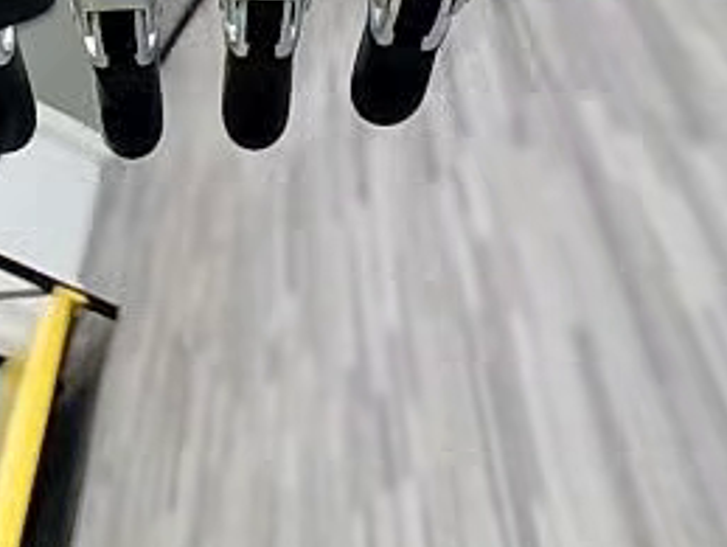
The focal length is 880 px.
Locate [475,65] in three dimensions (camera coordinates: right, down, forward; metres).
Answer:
(0.131, -0.251, 1.103)

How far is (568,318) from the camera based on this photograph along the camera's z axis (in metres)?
0.77

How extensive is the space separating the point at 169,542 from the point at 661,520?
2.142ft

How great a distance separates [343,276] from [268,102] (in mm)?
903

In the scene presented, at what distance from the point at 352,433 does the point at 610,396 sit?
0.30 metres

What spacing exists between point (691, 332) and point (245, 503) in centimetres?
53.1

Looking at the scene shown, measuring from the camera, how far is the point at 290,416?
1.01m

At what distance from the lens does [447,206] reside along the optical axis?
993 millimetres

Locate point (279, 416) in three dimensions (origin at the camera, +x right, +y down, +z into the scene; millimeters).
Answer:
(-99, 168, 1037)

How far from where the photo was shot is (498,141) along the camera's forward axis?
981mm

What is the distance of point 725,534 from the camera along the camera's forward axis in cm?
58.3

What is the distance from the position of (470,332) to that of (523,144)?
0.713 feet

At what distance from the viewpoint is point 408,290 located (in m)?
0.97

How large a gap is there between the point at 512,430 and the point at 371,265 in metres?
0.34

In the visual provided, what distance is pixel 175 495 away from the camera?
1127 millimetres

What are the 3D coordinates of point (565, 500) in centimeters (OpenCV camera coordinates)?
(14.4, 16.6, 68.3)

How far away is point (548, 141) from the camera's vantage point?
913 millimetres

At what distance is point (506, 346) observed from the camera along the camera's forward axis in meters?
0.81
